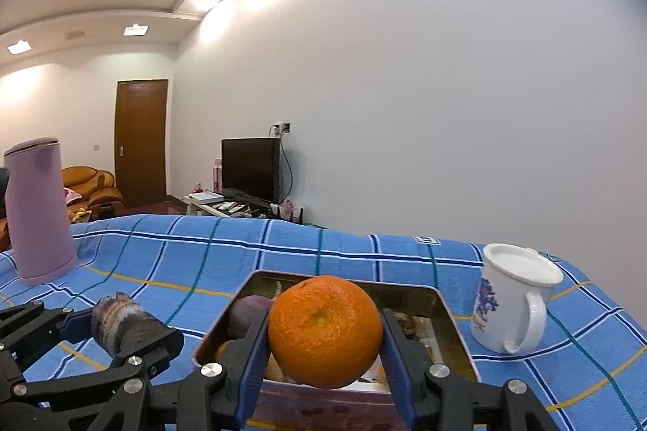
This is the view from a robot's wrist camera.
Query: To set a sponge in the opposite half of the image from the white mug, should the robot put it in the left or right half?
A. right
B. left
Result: B.
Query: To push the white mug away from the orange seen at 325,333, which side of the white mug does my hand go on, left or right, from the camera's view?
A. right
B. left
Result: B.
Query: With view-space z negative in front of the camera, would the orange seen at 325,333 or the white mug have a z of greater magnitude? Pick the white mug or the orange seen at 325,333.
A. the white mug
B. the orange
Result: A.
